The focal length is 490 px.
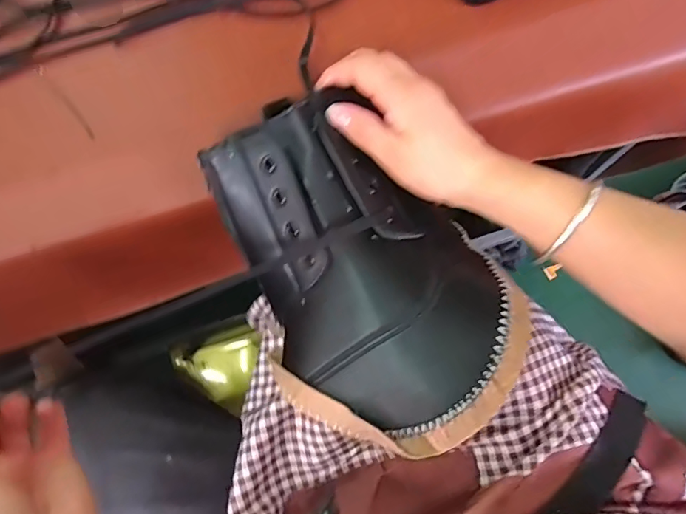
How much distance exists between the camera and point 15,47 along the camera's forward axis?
37.3 cm

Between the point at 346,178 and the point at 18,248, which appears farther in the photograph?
the point at 18,248

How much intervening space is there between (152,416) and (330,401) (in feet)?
0.80

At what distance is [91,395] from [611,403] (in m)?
0.47

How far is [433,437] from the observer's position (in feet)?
0.93

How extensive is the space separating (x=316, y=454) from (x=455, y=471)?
99 mm

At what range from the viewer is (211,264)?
15.82 inches

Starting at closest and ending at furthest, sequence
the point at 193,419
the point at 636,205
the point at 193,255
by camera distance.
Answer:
1. the point at 636,205
2. the point at 193,255
3. the point at 193,419

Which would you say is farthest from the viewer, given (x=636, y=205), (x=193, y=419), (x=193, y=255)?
(x=193, y=419)

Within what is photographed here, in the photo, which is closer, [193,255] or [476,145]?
[476,145]

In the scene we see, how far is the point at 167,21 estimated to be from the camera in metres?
0.37

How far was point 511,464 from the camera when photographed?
12.65 inches

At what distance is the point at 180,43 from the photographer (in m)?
0.37

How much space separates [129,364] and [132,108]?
667 millimetres

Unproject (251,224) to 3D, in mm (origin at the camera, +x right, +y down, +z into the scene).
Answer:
(-61, -22, 332)

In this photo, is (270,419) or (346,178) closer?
(346,178)

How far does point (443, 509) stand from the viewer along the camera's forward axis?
12.62 inches

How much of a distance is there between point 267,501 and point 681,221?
12.78 inches

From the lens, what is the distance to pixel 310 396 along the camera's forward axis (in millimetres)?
299

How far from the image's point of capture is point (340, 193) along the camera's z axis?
318mm

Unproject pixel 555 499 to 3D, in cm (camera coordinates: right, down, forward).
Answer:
(13.5, 15.4, 30.7)

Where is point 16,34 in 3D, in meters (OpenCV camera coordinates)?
(-0.243, -0.166, 0.375)

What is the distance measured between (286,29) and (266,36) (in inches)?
0.63
